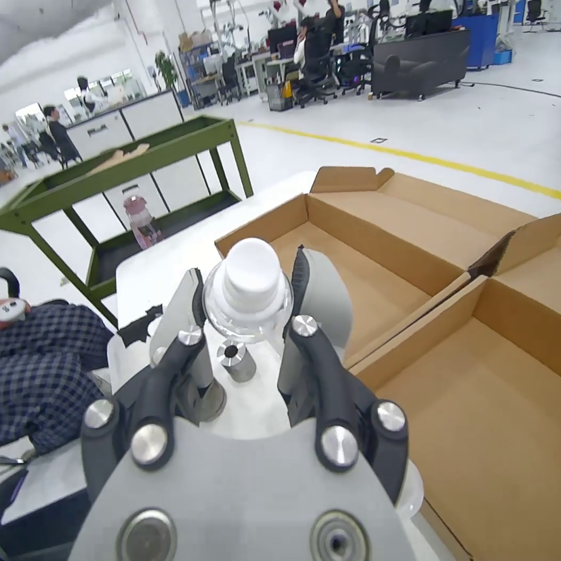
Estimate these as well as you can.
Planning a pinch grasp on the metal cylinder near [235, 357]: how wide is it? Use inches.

around 1.4 inches

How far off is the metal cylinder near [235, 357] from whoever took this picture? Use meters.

around 0.308 meters

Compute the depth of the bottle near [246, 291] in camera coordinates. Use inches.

around 3.5 inches

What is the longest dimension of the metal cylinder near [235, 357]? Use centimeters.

around 6.0 centimeters

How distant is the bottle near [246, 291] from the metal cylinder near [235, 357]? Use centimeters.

around 24.1 centimeters

